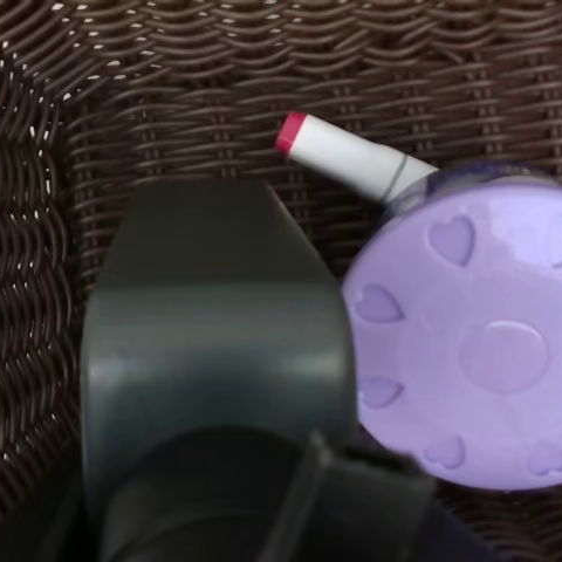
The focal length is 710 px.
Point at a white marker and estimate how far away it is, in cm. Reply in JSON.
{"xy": [345, 158], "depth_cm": 21.8}
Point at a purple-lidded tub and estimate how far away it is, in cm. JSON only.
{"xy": [474, 353], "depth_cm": 16.4}
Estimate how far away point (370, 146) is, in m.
0.22
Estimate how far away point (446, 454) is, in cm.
17.0
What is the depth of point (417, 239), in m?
0.16
